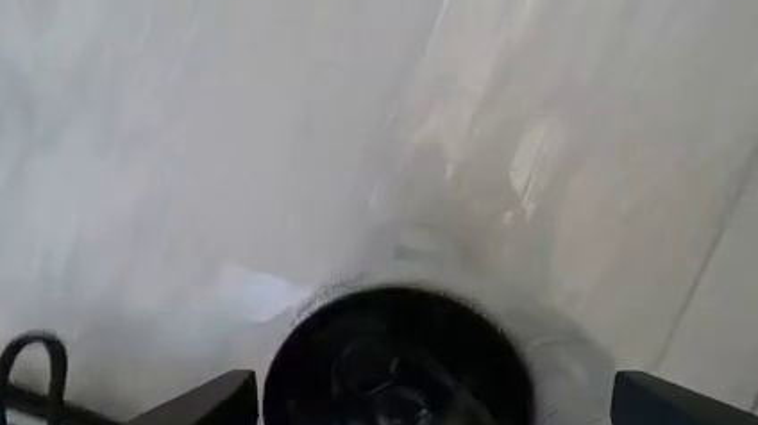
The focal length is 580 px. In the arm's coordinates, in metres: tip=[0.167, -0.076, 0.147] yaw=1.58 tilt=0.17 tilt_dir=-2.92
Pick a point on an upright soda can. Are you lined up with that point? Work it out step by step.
Upright soda can: pixel (399, 411)
Where the gripper would land: (443, 399)
Offset right in the picture ≈ -0.008 m
Offset up in the picture ≈ -0.001 m
Picture right, in the arm's axes = (cos(yaw), sin(yaw)) = (cos(1.58), sin(1.58)) = (-0.009, 1.000)
Picture up, in the arm's axes = (-sin(yaw), cos(yaw)) = (-1.000, -0.009)
Move = offset right · picture right + offset up · picture up = -0.008 · (-0.009, 1.000) + (-0.001) · (-1.000, -0.009) = (0.001, -0.008) m
Goal = tip + move = (0.167, -0.076) + (0.001, -0.008) = (0.168, -0.084) m
Distance to move = √(0.001² + (-0.008)²) = 0.008 m
Lined up (within 0.02 m)? 0.008 < 0.02, so yes
